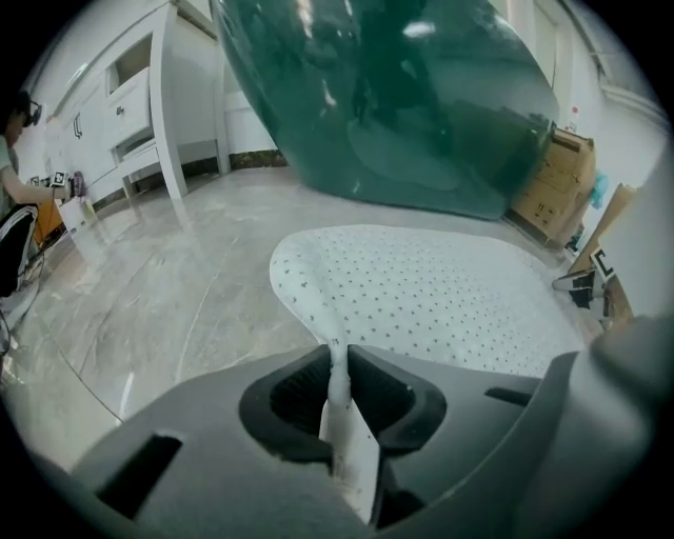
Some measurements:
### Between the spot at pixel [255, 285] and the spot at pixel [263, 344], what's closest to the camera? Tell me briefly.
Pretty sure it's the spot at pixel [263, 344].

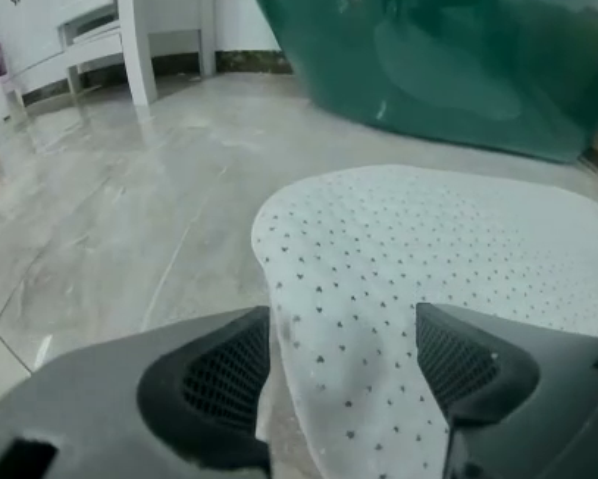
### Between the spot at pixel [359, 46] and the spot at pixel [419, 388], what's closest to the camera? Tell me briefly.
Pretty sure it's the spot at pixel [419, 388].

